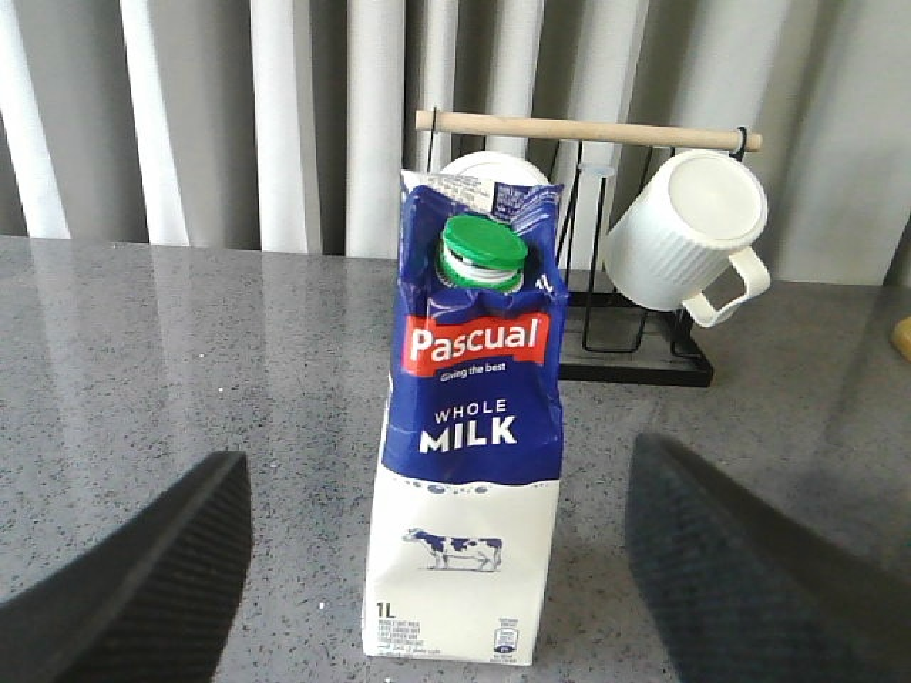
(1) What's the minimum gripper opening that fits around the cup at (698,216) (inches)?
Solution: around 3.9 inches
